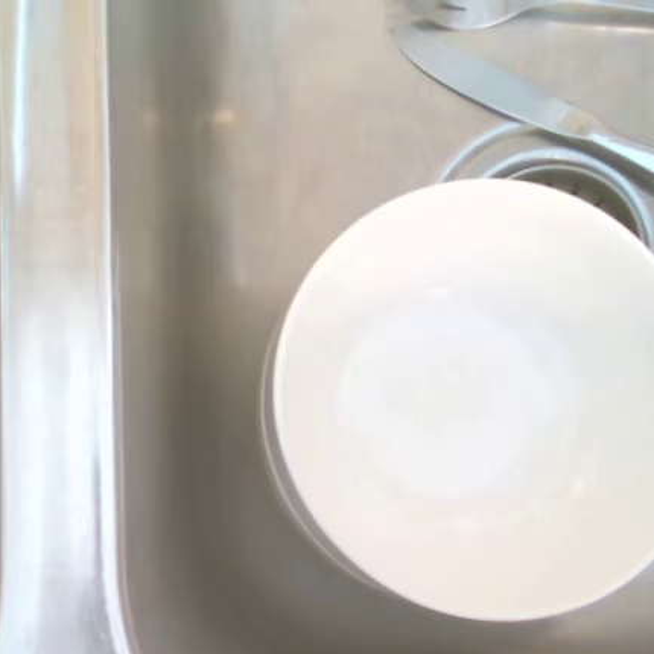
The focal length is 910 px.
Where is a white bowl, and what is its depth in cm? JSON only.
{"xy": [487, 394], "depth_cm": 36.3}
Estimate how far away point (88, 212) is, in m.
0.238
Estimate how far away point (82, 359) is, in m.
0.236
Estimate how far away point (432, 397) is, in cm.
36.2
